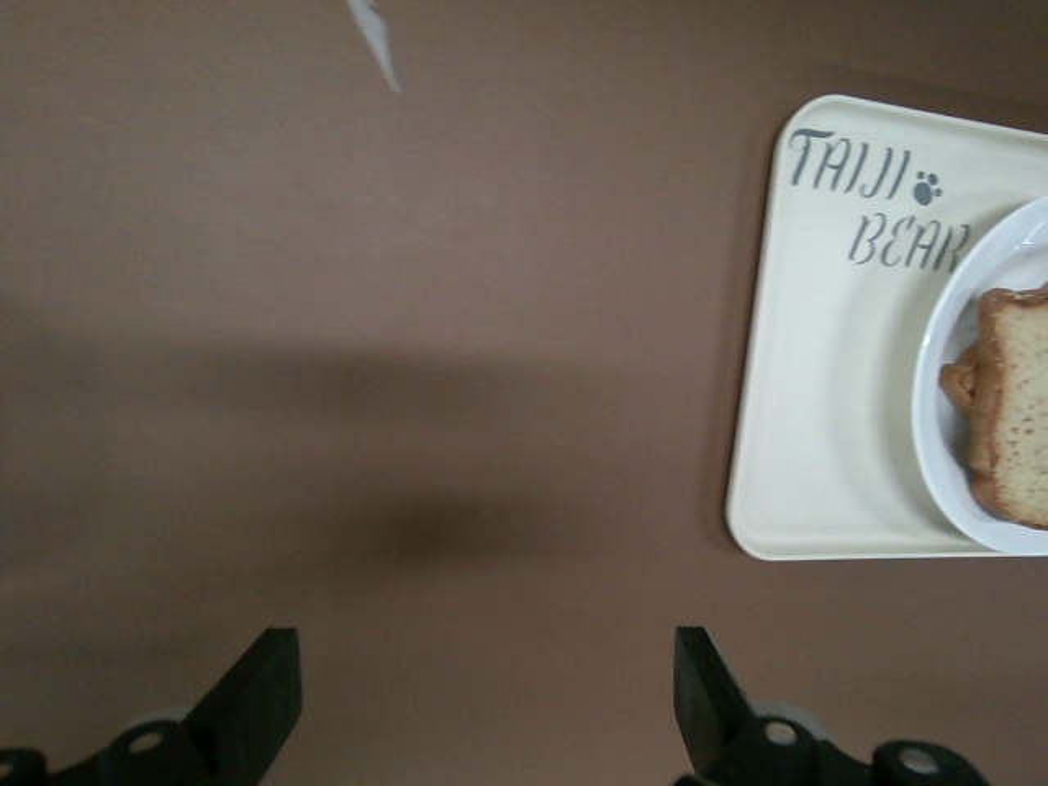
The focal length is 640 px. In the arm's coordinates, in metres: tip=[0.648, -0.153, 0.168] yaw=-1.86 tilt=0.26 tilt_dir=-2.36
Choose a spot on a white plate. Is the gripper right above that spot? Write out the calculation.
White plate: at (1009, 257)
Spot straight below the gripper: (433, 454)
Offset right in the picture ≈ 0.343 m
Offset up in the picture ≈ 0.094 m
Picture right, in the arm's axes = (cos(yaw), sin(yaw)) = (cos(-1.86), sin(-1.86)) = (-0.285, -0.958)
Picture up, in the arm's axes = (-sin(yaw), cos(yaw)) = (0.958, -0.285)
Move = offset right × picture right + offset up × picture up = 0.343 × (-0.285, -0.958) + 0.094 × (0.958, -0.285) = (-0.008, -0.355) m
Target = tip + move = (0.648, -0.153) + (-0.008, -0.355) = (0.640, -0.508) m
Distance to move = √((-0.008)² + (-0.355)²) = 0.355 m
Lined up (within 0.02 m)? 0.355 ≥ 0.02, so no
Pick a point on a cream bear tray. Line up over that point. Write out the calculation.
Cream bear tray: at (886, 192)
Spot straight below the gripper: (433, 454)
Offset right in the picture ≈ 0.267 m
Offset up in the picture ≈ 0.133 m
Picture right, in the arm's axes = (cos(yaw), sin(yaw)) = (cos(-1.86), sin(-1.86)) = (-0.285, -0.958)
Picture up, in the arm's axes = (-sin(yaw), cos(yaw)) = (0.958, -0.285)
Move = offset right × picture right + offset up × picture up = 0.267 × (-0.285, -0.958) + 0.133 × (0.958, -0.285) = (0.051, -0.294) m
Target = tip + move = (0.648, -0.153) + (0.051, -0.294) = (0.699, -0.447) m
Distance to move = √(0.051² + (-0.294)²) = 0.298 m
Already lined up (within 0.02 m)? 0.298 ≥ 0.02, so no
